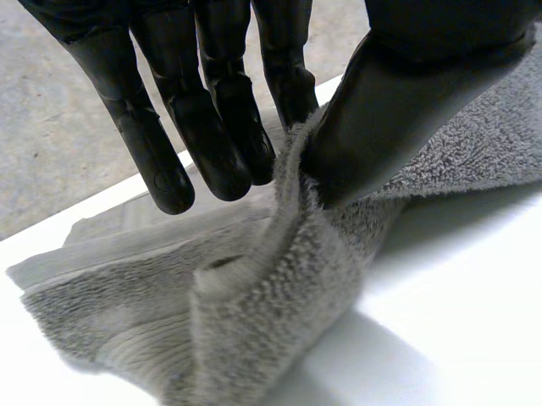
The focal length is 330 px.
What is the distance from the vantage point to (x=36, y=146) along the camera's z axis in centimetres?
54.1

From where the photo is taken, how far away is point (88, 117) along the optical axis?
22.54 inches

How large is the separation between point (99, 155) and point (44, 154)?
0.270 feet

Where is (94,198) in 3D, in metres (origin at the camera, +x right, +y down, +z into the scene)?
(-0.313, -0.013, 0.583)

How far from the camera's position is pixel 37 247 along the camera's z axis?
0.481m

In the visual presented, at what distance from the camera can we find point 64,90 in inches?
21.54

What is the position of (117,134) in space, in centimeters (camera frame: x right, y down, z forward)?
(-28.1, -13.1, 60.1)

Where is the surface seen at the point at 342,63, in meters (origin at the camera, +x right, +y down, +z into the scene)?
(0.181, -0.367, 0.848)

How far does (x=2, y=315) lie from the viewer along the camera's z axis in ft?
1.108

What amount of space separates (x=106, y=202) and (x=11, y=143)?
16.8 centimetres

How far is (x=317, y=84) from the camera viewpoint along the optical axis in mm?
819

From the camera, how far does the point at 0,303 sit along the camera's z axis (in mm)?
355

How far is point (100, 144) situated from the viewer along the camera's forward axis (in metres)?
0.589

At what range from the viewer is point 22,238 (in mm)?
523
